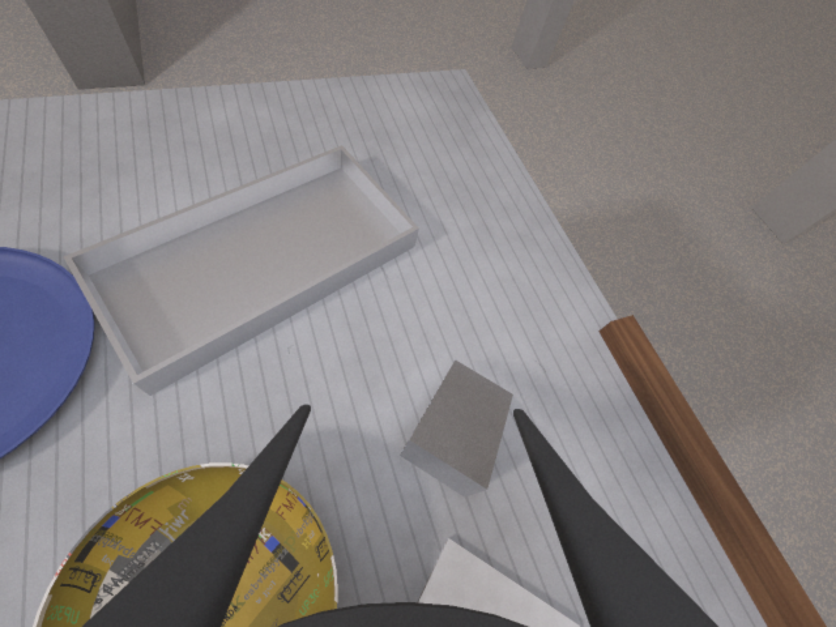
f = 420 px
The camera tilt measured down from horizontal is 61 deg.
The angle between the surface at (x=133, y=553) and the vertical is 47 deg.
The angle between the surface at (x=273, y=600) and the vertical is 90 deg.
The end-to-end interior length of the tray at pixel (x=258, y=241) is 18cm.
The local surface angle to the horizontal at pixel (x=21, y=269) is 19 deg.
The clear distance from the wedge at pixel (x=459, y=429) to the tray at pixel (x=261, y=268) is 8cm.
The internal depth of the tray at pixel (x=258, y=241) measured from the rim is 2cm.
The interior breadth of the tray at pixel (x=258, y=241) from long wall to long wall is 8cm.
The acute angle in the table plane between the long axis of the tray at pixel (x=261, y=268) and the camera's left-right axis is 39 deg.
